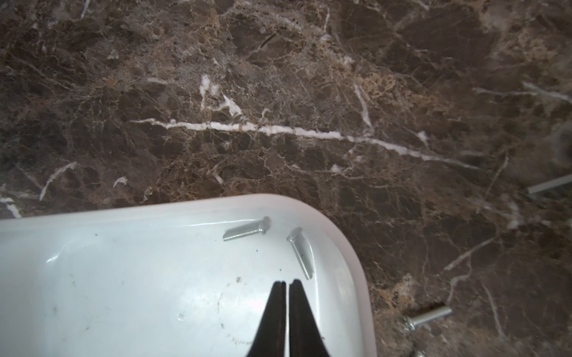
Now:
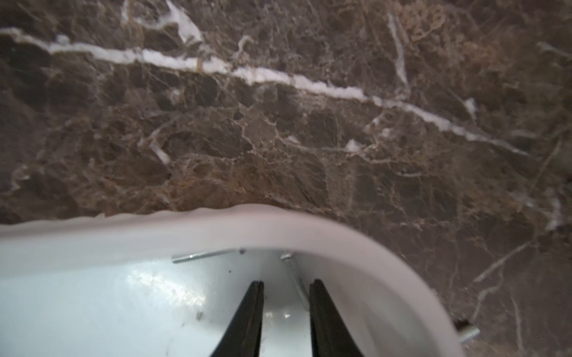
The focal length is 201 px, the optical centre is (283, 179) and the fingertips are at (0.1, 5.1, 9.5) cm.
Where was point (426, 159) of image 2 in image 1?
[390, 175]
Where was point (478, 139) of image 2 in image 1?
[432, 159]
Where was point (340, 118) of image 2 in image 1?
[325, 151]
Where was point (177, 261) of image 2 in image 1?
[226, 239]
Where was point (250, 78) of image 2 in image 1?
[268, 132]
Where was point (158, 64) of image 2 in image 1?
[218, 128]
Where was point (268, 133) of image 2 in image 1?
[280, 163]
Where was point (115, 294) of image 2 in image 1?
[191, 257]
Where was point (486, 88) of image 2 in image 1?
[433, 123]
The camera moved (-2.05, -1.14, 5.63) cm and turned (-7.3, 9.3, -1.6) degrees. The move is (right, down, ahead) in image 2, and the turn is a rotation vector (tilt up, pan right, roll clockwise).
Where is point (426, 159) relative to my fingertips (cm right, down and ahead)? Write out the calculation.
Match in image 1: (390, 175)
Lens distortion: small
Without the rotation = (390, 175) rotated by (7.3, -9.3, 1.6) degrees = (352, 153)
Parallax in x = 352 - 426 = -74 px
Pixels from centre = 352 - 283 = 69 px
Depth = (focal length * move right - pixels from centre * move ahead) / parallax = (201 * (-2.05) - 69 * 5.63) / (-74) = (-412.05 - 388.47) / (-74) = -800.52 / (-74) = 10.8 cm
Right of the camera = (x - centre x) * depth / focal length = (426 - 283) * 10.8 / 201 = 7.7 cm
Down from the camera = (y - centre y) * depth / focal length = (159 - 179) * 10.8 / 201 = -1.1 cm
From the fingertips = (right, down, depth) - fingertips = (7.7, -1.1, 10.8) - (0.1, 5.1, 9.5) = (7.6, -6.2, 1.3) cm
Between the fingers? no
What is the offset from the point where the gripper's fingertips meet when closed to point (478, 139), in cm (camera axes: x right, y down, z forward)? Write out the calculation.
Match in image 1: (432, 159)
Lens distortion: small
Without the rotation = (432, 159) rotated by (7.3, -9.3, 1.6) degrees = (389, 139)
Parallax in x = 389 - 478 = -89 px
Pixels from centre = 389 - 283 = 106 px
Depth = (focal length * move right - pixels from centre * move ahead) / parallax = (201 * (-2.05) - 106 * 5.63) / (-89) = (-412.05 - 596.78) / (-89) = -1008.83 / (-89) = 11.3 cm
Right of the camera ~ 11.0 cm
Down from the camera ~ -2.1 cm
From the fingertips = (right, down, depth) - fingertips = (11.0, -2.1, 11.3) - (0.1, 5.1, 9.5) = (10.9, -7.2, 1.8) cm
Between the fingers? no
